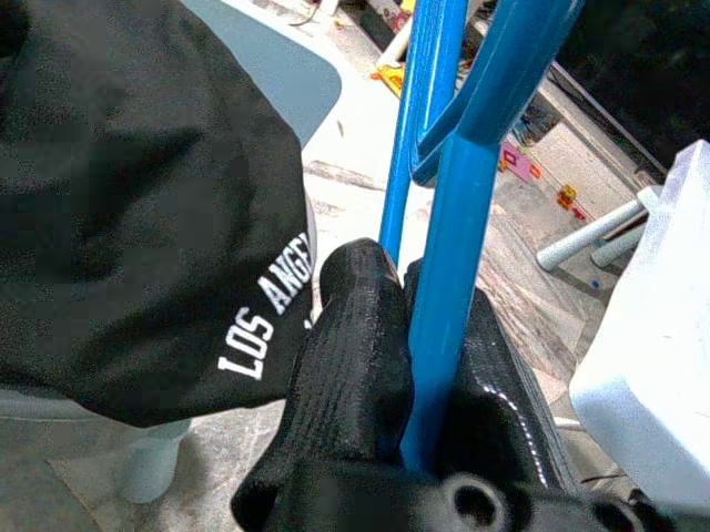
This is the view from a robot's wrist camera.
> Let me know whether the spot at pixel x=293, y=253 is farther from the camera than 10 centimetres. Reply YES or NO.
YES.
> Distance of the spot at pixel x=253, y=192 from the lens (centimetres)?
28.5 centimetres.
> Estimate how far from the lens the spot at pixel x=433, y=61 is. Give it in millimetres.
129 millimetres.
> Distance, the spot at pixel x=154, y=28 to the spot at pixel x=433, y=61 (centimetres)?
22.2 centimetres.
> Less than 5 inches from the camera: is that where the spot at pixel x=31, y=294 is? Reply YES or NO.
NO.
